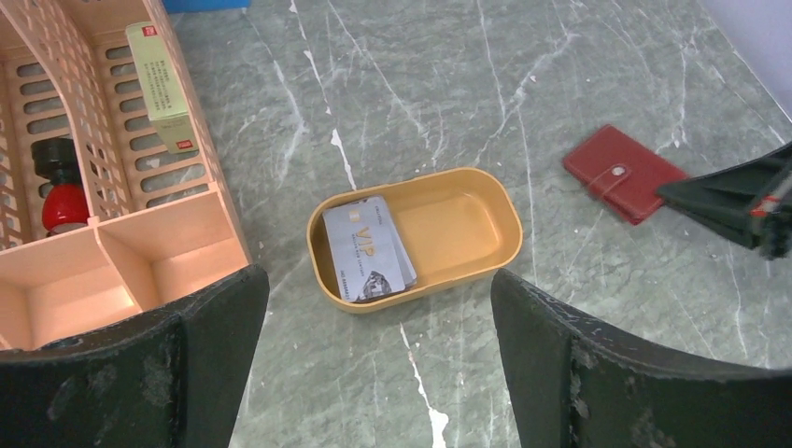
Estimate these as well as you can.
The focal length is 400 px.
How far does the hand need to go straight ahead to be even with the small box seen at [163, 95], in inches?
Roughly 8.9 in ahead of the tips.
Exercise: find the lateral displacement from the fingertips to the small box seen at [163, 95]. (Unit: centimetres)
Looks like 19.8 cm to the left.
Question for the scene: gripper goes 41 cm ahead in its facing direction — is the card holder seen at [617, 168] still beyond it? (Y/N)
N
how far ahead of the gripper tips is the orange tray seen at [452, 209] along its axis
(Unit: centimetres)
I'd say 19.2 cm.
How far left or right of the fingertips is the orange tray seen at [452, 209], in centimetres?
Best guess: 6.2 cm to the right.
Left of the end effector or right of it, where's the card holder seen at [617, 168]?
Right, I think.
